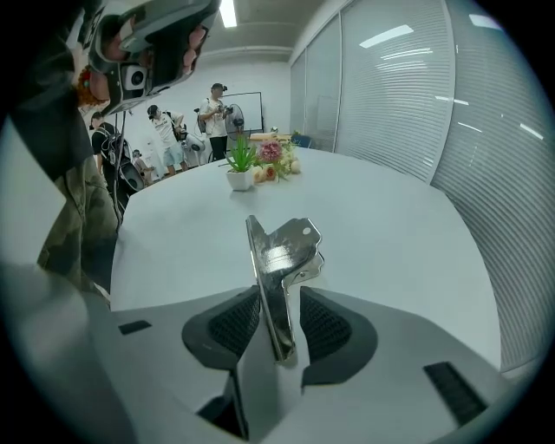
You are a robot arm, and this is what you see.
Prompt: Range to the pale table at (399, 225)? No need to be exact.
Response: 7 in

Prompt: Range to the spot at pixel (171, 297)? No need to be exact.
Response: 4 in

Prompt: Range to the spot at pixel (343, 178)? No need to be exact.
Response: 14 in

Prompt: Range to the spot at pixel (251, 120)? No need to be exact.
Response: 101 in

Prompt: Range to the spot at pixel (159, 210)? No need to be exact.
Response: 9 in

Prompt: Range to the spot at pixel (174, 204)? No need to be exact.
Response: 10 in

